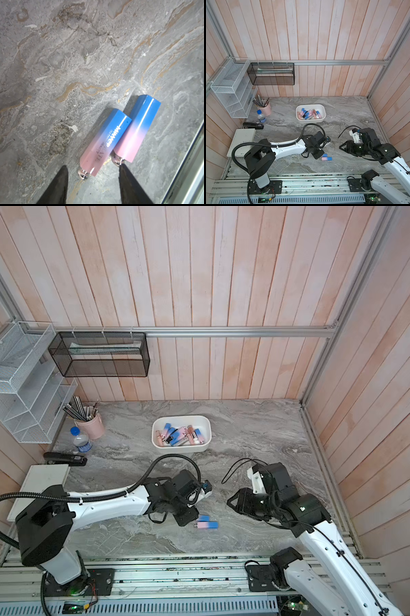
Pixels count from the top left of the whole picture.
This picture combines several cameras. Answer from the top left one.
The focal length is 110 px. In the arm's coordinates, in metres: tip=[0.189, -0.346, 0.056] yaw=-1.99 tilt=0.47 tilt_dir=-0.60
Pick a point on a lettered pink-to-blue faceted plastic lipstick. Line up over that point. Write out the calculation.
Lettered pink-to-blue faceted plastic lipstick: at (105, 141)
Where the gripper would land: (91, 156)
Gap right in the picture ≈ 0.015 m
Gap up in the picture ≈ 0.013 m
Picture right, in the arm's axes = (cos(yaw), sin(yaw)) = (cos(-1.99), sin(-1.99)) = (-0.407, -0.913)
Picture up, in the arm's axes = (-sin(yaw), cos(yaw)) = (0.913, -0.407)
Move = gap right · picture right + gap up · picture up = 0.015 · (-0.407, -0.913) + 0.013 · (0.913, -0.407) = (0.006, -0.019) m
Target = tip + move = (0.189, -0.346) + (0.006, -0.019) = (0.195, -0.365) m
Distance to move = √(0.006² + (-0.019)²) = 0.01992 m
Lined up before moving (within 0.02 m)? 0.01992 < 0.02, so yes
